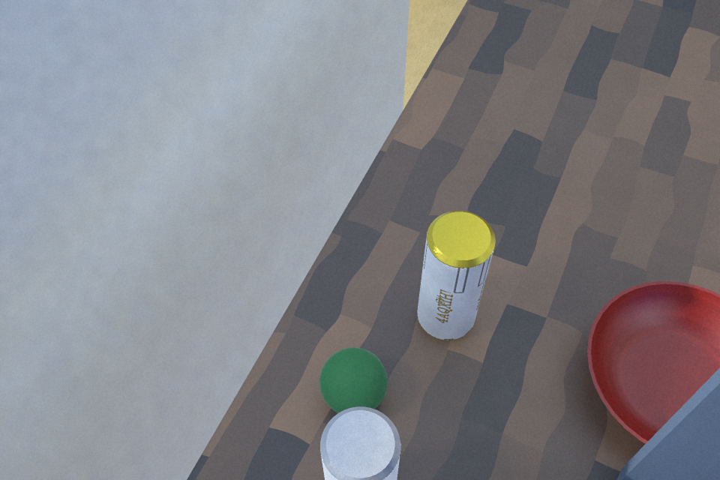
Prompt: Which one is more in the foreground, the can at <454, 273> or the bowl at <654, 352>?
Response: The can.

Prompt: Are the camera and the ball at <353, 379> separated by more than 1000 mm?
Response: No.

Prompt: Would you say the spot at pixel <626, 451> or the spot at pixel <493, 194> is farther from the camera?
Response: The spot at pixel <493, 194>.

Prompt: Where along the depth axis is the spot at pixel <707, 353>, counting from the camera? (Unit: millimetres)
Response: 666 mm.

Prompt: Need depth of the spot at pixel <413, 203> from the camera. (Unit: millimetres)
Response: 762 mm.

